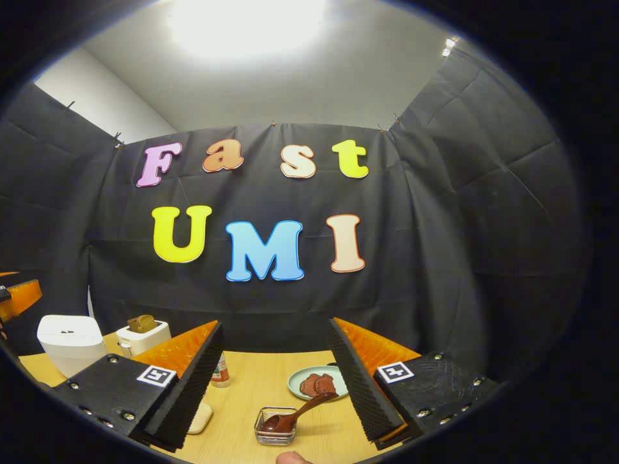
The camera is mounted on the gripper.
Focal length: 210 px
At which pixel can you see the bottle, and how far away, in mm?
221,374, 404mm
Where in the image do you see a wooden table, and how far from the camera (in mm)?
252,386, 430mm
